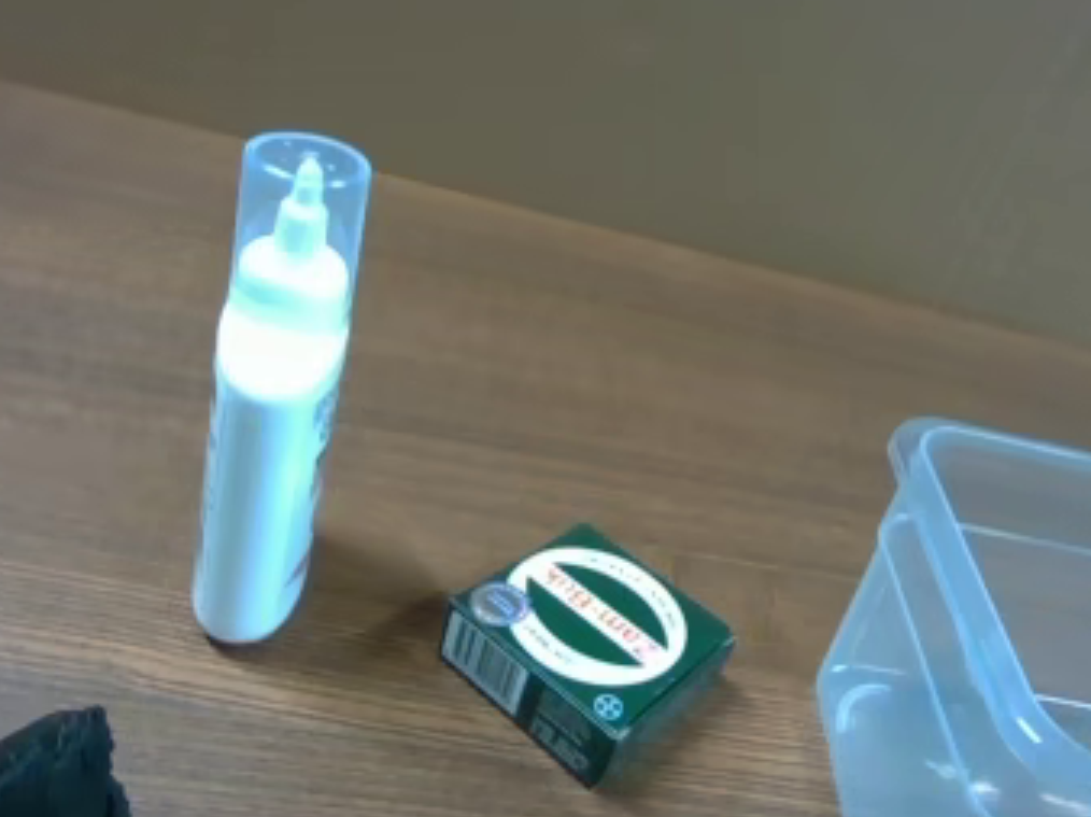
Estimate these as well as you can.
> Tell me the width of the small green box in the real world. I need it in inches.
2.6
